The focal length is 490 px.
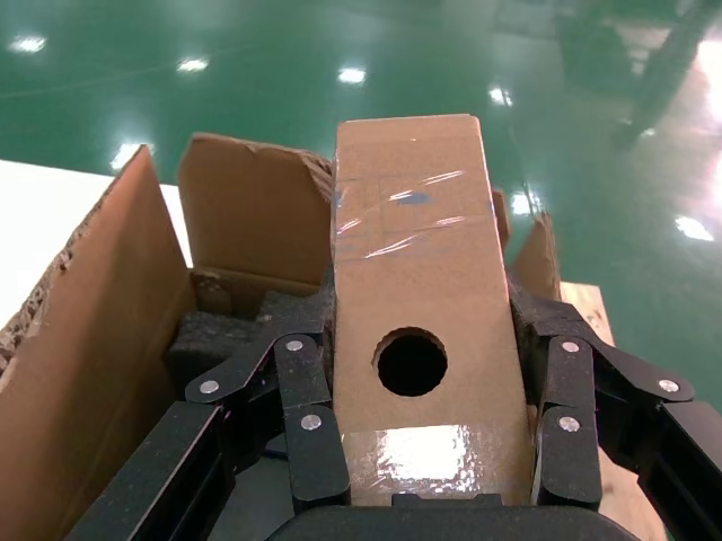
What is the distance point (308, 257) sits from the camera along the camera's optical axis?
1.436ft

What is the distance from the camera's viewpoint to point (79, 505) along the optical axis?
1.079 feet

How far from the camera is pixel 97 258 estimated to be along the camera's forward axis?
0.316 m

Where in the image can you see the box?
[415, 224]

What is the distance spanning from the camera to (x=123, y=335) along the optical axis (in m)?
0.360

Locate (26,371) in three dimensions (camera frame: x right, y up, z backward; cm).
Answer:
(-17.4, -5.3, -26.5)

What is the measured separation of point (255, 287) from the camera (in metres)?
0.470

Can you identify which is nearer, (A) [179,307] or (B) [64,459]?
(B) [64,459]

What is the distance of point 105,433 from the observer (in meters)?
0.351

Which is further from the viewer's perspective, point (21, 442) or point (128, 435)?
point (128, 435)

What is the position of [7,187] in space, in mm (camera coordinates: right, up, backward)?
(-399, 94, -577)

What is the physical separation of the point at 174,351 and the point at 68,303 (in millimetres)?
136

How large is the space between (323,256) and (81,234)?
0.190m

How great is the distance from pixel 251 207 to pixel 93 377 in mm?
166

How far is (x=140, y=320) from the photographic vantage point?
0.383 m

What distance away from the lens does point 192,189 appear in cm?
39.6

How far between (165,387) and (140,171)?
0.193m
